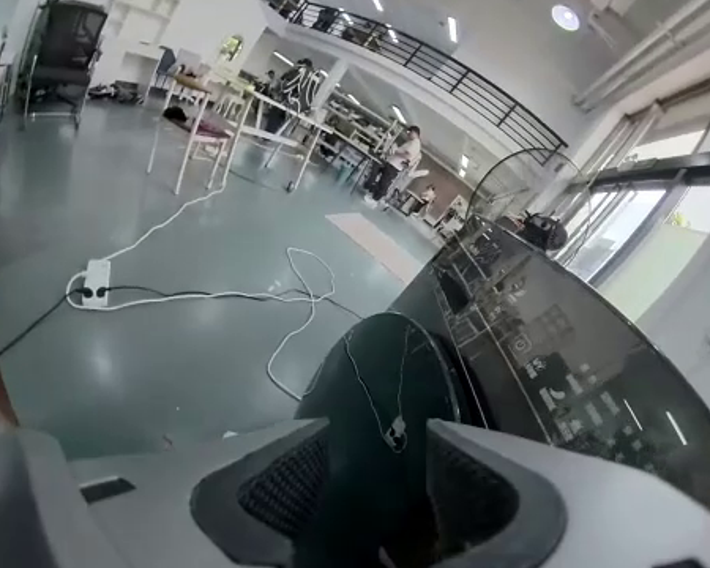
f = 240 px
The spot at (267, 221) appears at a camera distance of 178.1 cm.
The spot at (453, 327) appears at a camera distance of 28.3 cm.
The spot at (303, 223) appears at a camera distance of 211.4 cm.
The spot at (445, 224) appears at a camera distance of 667.2 cm.
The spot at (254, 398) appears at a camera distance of 75.6 cm.
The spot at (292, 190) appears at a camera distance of 259.7 cm.
